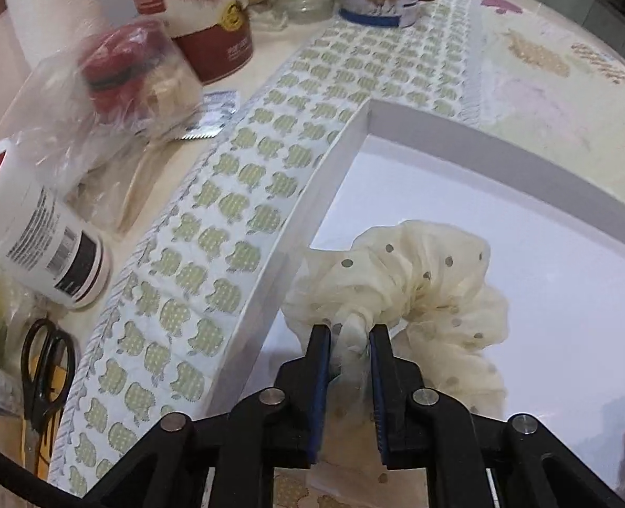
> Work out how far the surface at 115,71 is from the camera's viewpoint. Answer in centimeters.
Approx. 16.6 cm
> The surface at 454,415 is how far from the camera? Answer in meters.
Approx. 0.065 m
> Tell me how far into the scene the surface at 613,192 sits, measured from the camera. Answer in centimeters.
Approx. 19.5 cm
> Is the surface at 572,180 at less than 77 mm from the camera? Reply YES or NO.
NO
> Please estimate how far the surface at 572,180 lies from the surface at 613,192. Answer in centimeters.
Approx. 10.2 cm
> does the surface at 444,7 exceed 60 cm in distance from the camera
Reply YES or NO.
NO
